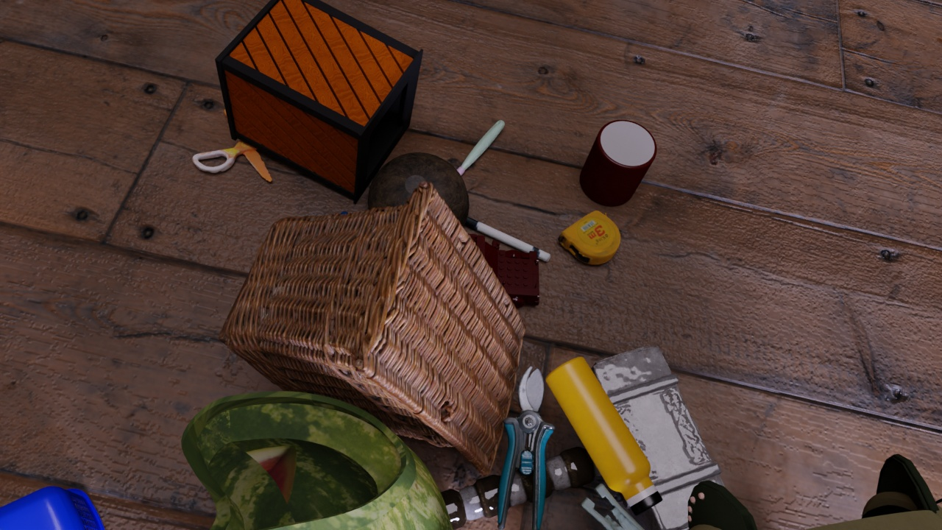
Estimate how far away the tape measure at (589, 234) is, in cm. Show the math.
Edge pixels: (572, 223), (612, 257)
Actual size ≈ 6.3 cm
Size in pixels = √((612 - 572)² + (257 - 223)²) = 52 px
Focal length ≈ 680 px
Depth = focal length × actual size / size in pixels = 680 × 6.3 / 52 = 82.4 cm
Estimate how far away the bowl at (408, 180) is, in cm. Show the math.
Edge pixels: (368, 186), (469, 202)
Actual size ≈ 11.8 cm
Size in pixels = √((469 - 368)² + (202 - 186)²) = 102 px
Depth = focal length × actual size / size in pixels = 680 × 11.8 / 102 = 78.7 cm
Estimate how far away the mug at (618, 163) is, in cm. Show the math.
Edge pixels: (636, 122), (600, 204)
Actual size ≈ 11.2 cm
Size in pixels = √((636 - 600)² + (204 - 122)²) = 90 px
Depth = focal length × actual size / size in pixels = 680 × 11.2 / 90 = 84.6 cm
